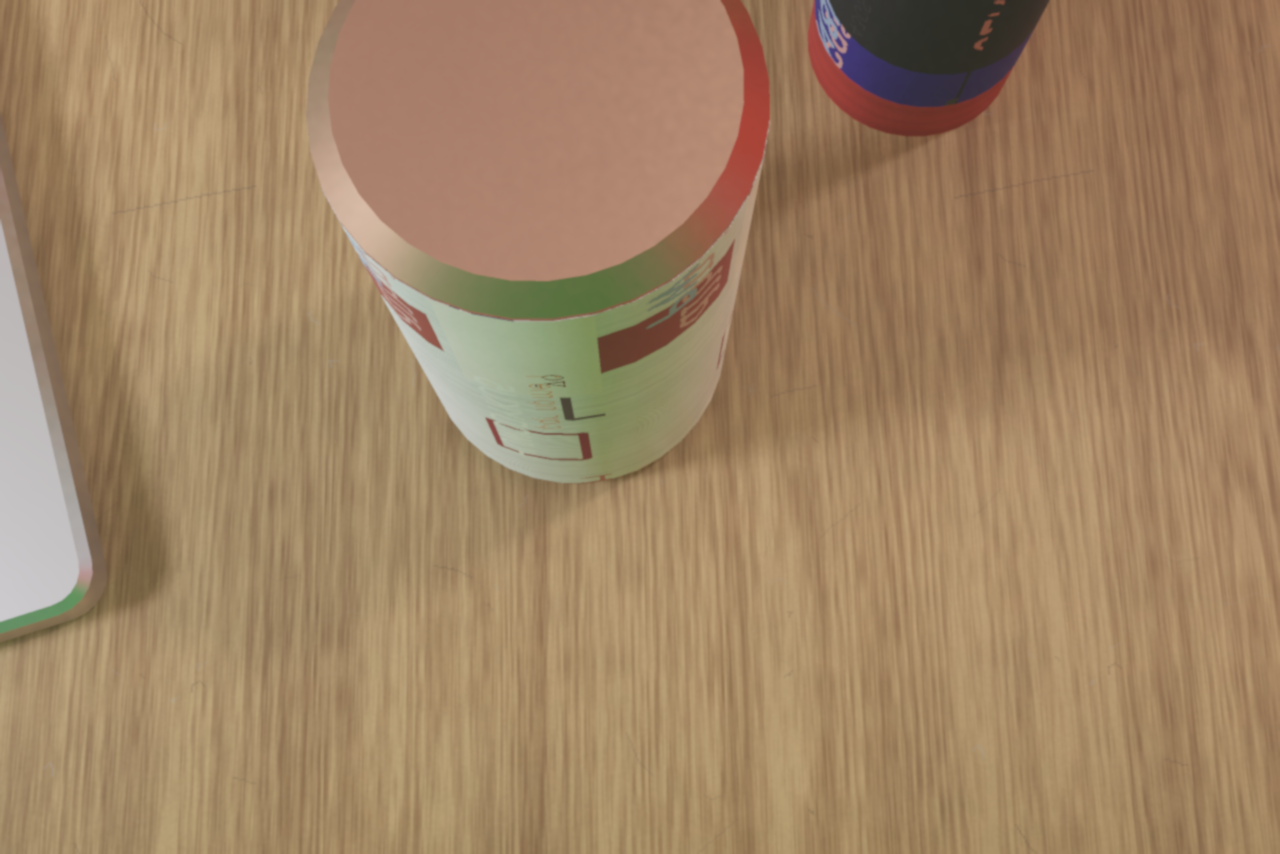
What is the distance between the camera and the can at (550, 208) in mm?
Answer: 185
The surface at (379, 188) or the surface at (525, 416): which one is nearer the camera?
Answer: surface at (379, 188)
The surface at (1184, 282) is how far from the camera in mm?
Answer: 311
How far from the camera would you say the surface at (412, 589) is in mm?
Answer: 294
